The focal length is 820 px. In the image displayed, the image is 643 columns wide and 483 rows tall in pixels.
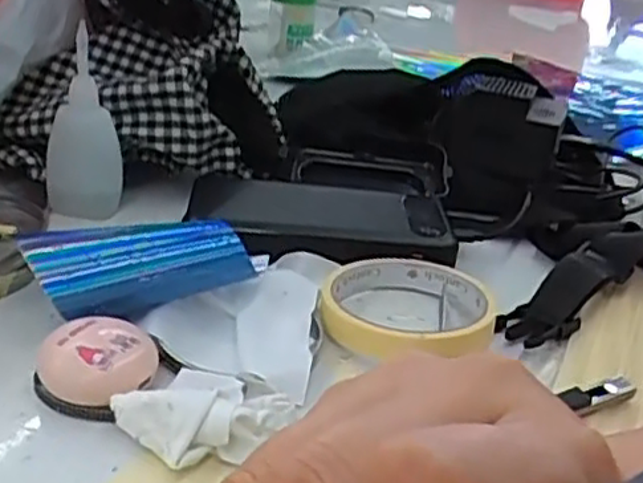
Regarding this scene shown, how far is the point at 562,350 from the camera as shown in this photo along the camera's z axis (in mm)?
420

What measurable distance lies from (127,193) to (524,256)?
0.257m

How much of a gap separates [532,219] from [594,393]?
0.178 m

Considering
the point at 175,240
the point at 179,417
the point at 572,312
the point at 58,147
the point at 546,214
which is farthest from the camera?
the point at 546,214

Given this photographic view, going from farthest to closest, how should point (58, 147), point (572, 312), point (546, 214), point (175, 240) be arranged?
point (546, 214) > point (58, 147) > point (572, 312) > point (175, 240)

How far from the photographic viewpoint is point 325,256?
463 mm

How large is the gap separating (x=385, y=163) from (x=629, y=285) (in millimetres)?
183

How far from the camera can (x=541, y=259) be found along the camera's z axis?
0.520m

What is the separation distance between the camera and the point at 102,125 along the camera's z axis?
0.477 metres

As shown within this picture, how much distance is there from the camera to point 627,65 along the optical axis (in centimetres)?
122.0

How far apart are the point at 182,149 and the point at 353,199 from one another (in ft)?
0.359

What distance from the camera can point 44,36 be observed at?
0.500 meters

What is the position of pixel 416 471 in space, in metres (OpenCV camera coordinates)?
(0.012, 0.029, 0.103)

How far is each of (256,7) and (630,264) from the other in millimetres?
654

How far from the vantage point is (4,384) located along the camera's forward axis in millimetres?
355

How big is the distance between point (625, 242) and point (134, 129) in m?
0.301

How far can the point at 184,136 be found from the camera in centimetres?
50.2

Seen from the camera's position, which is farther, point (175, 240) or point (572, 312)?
point (572, 312)

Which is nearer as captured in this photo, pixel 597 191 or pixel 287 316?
pixel 287 316

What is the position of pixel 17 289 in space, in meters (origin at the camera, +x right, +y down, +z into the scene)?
(-0.151, 0.024, 0.405)

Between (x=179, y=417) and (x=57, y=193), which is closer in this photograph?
(x=179, y=417)

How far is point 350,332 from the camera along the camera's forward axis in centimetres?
39.4

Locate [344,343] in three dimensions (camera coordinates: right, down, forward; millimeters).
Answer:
(11, 49, 400)
